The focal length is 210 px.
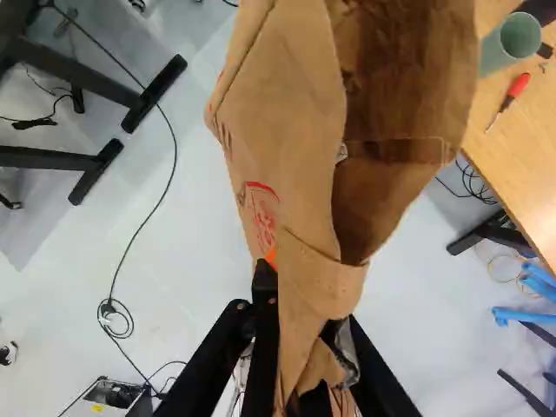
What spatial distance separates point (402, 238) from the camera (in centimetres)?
129.5

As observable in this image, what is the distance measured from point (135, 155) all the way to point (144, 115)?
0.854ft

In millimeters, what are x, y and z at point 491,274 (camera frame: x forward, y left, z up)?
(1284, -1302, -359)

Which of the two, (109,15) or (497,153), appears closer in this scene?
(497,153)

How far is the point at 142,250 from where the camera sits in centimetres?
146.1

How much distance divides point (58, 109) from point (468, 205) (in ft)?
9.179

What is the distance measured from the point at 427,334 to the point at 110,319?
2306 millimetres

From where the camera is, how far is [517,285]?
1.280 m

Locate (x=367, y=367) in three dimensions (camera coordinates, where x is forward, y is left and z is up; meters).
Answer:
(0.092, -0.036, -0.067)

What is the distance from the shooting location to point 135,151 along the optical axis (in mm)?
1374

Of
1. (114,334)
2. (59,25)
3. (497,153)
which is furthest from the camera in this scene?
(114,334)

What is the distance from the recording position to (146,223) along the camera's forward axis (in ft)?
4.697

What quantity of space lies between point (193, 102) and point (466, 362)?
8.213 ft

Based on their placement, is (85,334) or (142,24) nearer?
(142,24)

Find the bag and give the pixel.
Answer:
(287, 112)

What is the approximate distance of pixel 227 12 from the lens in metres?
1.196

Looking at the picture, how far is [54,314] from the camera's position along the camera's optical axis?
1.622m

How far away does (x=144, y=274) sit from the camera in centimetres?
148.5
